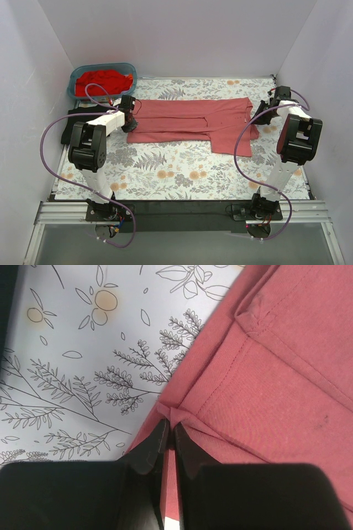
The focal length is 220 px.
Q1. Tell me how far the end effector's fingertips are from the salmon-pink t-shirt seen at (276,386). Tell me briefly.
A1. 7.9 cm away.

